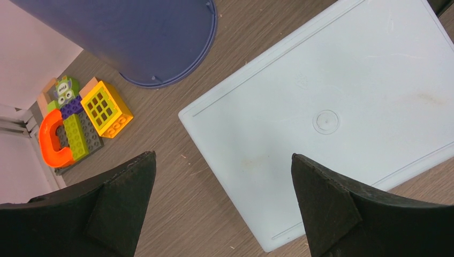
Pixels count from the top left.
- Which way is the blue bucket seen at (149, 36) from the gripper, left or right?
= left
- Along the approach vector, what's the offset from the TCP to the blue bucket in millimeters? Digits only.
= 235
